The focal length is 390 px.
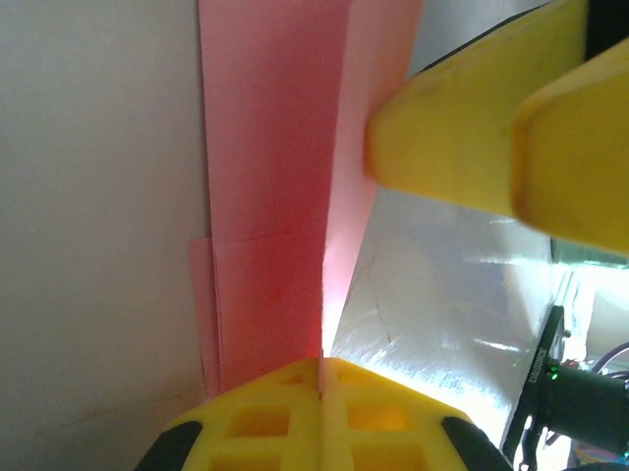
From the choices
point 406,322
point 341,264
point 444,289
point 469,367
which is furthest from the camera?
point 469,367

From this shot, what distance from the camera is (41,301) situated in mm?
64

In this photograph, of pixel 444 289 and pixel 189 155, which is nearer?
pixel 189 155

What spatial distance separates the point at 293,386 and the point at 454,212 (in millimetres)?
144

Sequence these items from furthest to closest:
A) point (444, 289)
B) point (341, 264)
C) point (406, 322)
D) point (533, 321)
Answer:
point (533, 321) > point (444, 289) > point (406, 322) > point (341, 264)

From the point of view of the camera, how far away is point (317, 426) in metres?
0.062

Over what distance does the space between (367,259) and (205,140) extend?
0.238 feet

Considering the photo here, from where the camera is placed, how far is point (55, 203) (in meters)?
0.065

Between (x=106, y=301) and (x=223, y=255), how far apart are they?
0.027 meters

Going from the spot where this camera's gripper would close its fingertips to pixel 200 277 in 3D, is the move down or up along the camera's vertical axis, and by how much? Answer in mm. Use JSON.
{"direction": "up", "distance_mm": 25}

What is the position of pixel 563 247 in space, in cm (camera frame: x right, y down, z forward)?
(24.4, 1.3, 37.5)

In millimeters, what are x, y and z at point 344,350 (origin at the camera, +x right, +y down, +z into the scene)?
(10, 39, 130)

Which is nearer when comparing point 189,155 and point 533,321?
point 189,155

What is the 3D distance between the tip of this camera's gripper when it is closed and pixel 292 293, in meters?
0.024

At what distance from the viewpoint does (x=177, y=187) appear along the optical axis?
81 mm

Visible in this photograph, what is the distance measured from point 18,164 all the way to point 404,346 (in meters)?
0.145

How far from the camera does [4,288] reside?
6.0cm

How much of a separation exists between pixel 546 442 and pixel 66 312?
432mm

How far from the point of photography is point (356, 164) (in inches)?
4.84

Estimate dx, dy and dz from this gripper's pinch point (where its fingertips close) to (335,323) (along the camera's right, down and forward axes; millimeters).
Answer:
(5, -6, 32)

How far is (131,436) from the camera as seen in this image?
0.077 m

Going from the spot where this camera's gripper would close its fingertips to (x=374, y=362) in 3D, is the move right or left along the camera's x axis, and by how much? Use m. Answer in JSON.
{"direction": "right", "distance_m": 0.021}

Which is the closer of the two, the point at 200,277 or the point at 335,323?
the point at 200,277

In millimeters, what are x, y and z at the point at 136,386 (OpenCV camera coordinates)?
(-36, 31, 77)

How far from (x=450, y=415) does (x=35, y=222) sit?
7.5 centimetres

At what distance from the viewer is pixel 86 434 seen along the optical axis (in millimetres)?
71

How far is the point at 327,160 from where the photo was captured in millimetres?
113
